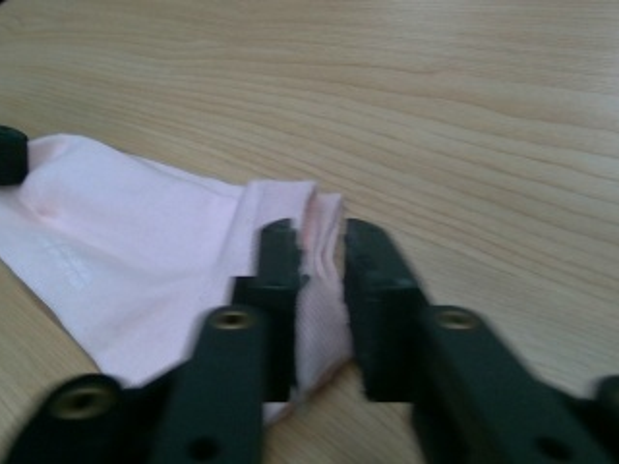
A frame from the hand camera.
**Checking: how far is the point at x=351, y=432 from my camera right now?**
~12 cm

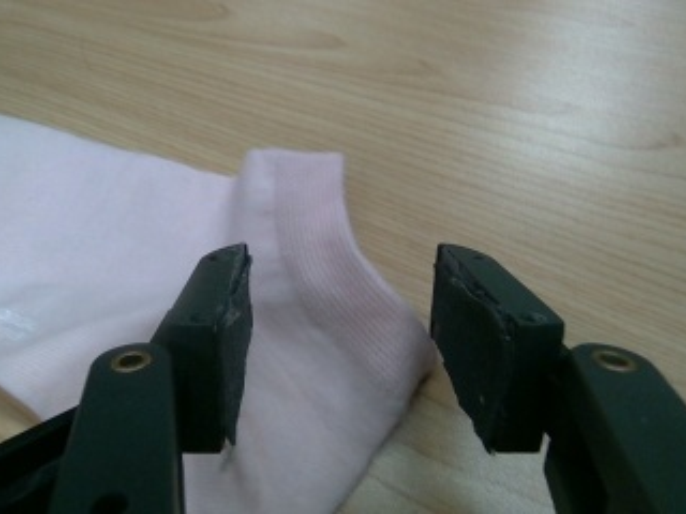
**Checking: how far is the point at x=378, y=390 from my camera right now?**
~11 cm

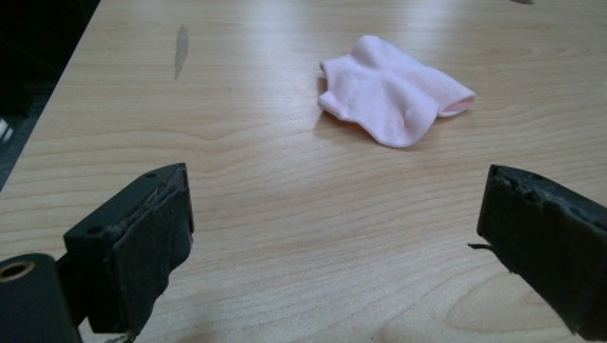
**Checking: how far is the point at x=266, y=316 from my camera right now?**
~11 cm

